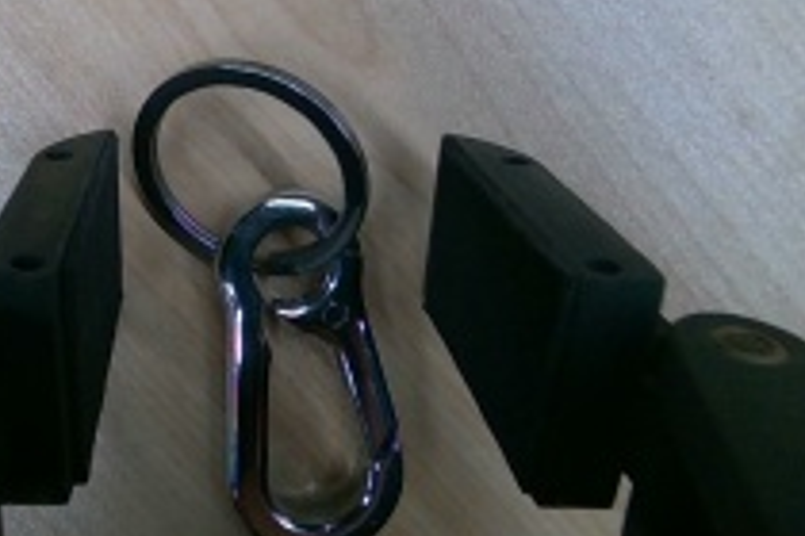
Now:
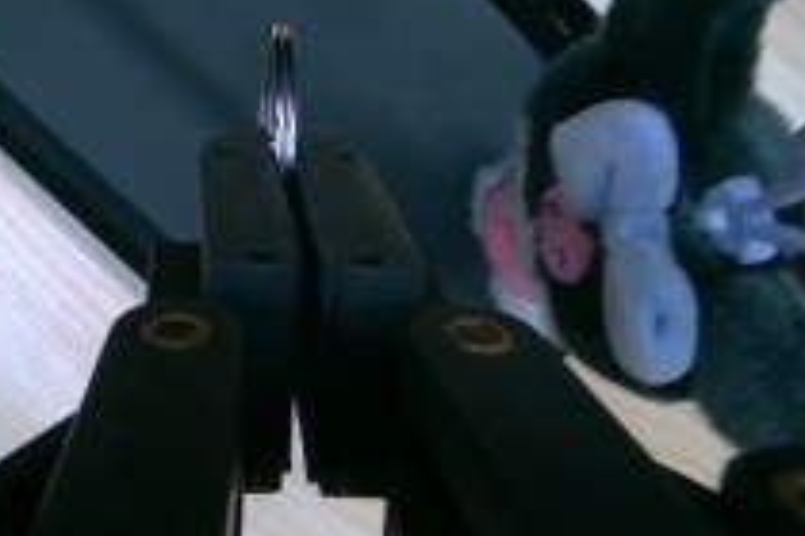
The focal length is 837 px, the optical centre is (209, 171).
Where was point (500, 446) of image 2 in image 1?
on the gripper
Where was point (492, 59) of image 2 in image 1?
out of view
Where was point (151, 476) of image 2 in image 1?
on the gripper
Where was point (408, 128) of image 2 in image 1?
out of view
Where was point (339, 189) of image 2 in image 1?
on the gripper
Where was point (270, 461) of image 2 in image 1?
on the gripper
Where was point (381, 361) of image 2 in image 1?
on the gripper
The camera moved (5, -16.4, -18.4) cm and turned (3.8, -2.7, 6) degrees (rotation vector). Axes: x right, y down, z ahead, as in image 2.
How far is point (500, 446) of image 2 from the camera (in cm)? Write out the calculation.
Same point in image 1: it moves with the camera, so can't triangulate
Depth by eye ≈ 5.9 cm
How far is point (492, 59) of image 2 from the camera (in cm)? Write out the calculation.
Same point in image 1: out of view, so can't triangulate
Depth by eye ≈ 27.8 cm
